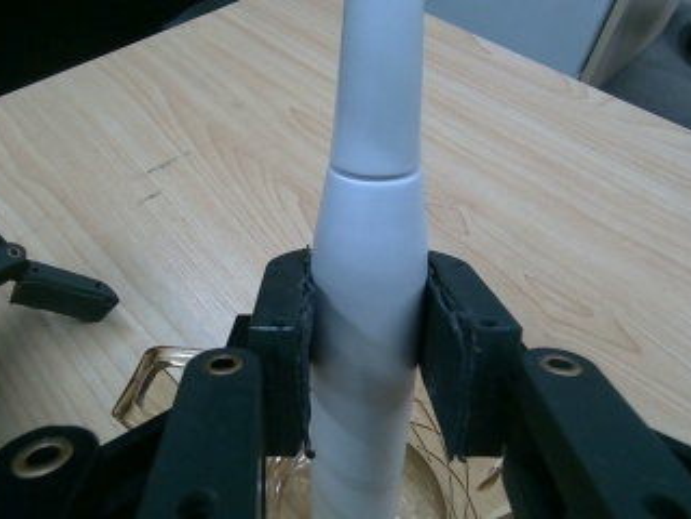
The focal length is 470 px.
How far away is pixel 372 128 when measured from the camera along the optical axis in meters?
0.078

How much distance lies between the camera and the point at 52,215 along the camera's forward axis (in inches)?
10.47

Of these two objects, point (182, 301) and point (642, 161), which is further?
point (642, 161)

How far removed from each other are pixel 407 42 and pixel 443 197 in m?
0.215

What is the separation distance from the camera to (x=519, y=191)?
288mm

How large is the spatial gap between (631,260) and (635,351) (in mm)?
57

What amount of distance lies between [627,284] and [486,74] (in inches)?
7.69

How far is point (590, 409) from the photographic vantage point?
62mm

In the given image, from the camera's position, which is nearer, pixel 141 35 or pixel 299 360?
pixel 299 360

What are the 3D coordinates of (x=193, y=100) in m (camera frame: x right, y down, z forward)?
(-0.110, -0.115, 0.334)

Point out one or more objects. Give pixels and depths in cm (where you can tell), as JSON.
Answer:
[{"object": "clear amber cup", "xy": [147, 396]}, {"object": "white tapered toothbrush-like handle", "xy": [372, 269], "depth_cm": 8.6}]

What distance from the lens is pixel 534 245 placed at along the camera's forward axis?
0.862ft

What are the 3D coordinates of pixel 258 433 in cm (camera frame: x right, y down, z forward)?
(-1.1, 2.1, 5.7)

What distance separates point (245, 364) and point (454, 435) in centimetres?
3.8

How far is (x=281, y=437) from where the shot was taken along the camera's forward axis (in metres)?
0.078

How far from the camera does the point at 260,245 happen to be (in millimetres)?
256

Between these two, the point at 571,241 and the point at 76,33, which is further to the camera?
the point at 76,33

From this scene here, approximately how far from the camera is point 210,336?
0.224m
